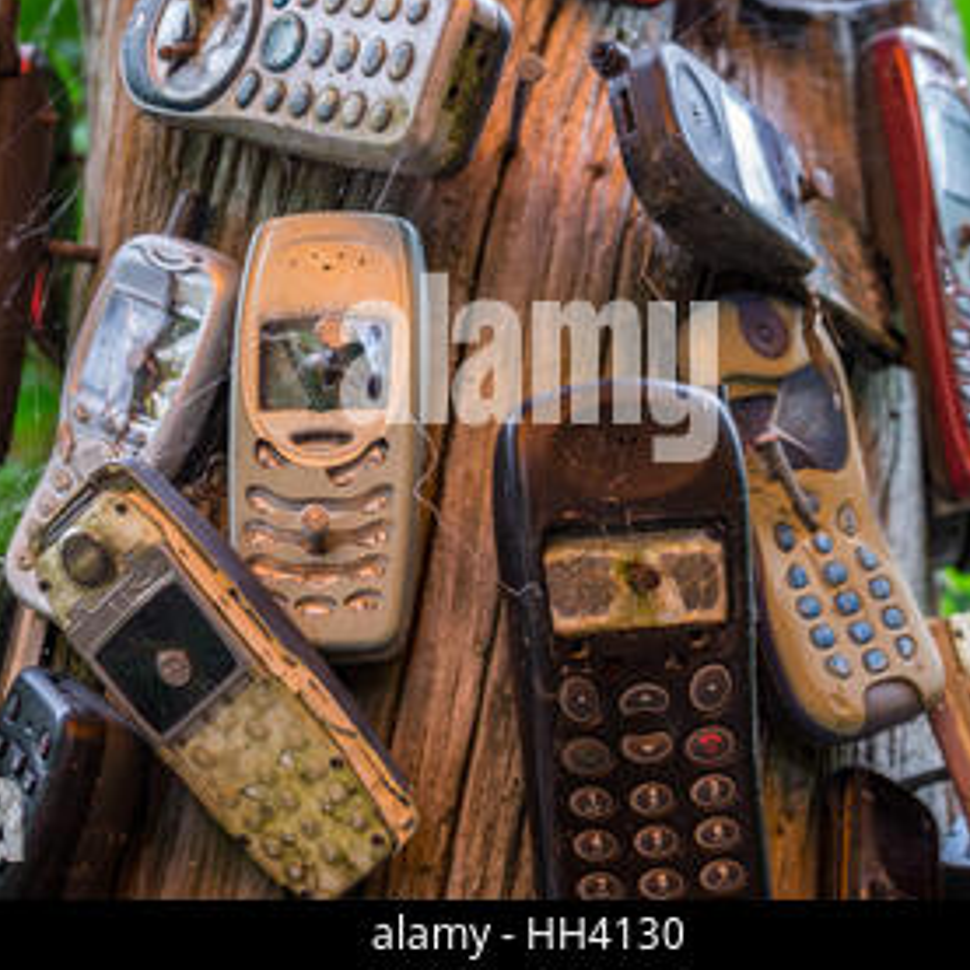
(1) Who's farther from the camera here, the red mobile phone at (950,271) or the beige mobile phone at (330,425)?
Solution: red mobile phone
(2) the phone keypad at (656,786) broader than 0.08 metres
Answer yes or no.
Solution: no
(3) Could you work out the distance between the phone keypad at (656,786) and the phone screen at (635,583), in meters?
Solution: 0.046
